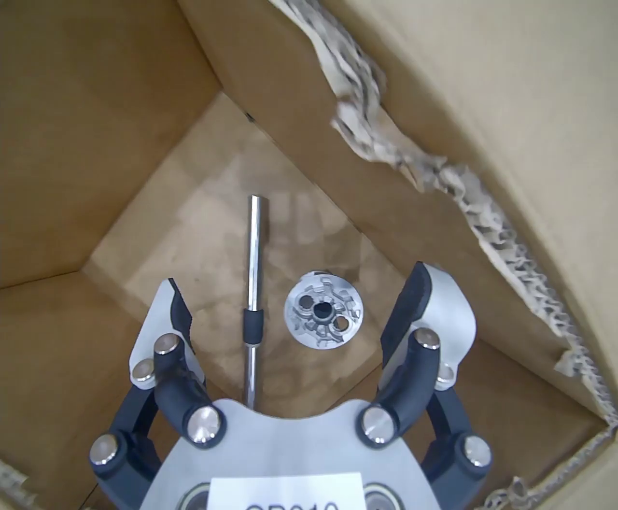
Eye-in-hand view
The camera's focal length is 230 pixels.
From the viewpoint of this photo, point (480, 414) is 5.7 in away.
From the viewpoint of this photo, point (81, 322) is 7.3 in away.
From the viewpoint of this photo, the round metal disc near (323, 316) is 6.9 in away.
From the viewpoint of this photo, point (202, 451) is 2.1 in away.
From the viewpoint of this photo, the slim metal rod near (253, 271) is 8.3 in away.
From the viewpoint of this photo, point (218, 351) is 9.4 in away.
